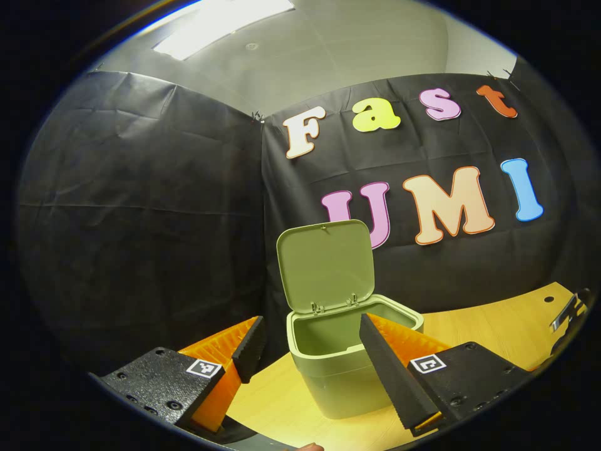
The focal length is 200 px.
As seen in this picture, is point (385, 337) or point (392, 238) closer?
point (385, 337)

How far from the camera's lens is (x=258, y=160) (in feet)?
3.85

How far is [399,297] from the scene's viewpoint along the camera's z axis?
73.2 cm

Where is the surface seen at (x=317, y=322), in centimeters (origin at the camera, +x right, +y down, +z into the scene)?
(3.6, 24.1, 38.7)

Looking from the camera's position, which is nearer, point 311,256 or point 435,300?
point 311,256

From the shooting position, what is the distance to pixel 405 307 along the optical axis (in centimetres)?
29.2

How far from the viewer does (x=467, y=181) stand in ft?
1.91

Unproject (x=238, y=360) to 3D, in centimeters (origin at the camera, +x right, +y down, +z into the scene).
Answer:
(-3.4, 8.1, 7.8)

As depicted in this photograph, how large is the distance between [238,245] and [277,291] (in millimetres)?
413

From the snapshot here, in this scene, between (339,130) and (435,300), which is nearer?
(435,300)

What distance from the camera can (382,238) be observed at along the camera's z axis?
2.573ft

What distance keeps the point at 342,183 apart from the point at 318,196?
14.1cm

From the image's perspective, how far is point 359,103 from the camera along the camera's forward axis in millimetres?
861

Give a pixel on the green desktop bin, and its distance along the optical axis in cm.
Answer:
(342, 363), 19.7 cm

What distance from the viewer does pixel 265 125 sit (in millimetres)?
1226

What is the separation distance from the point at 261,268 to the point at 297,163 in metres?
0.69

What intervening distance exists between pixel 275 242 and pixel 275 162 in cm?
54.6

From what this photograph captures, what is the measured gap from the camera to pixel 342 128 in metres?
0.91
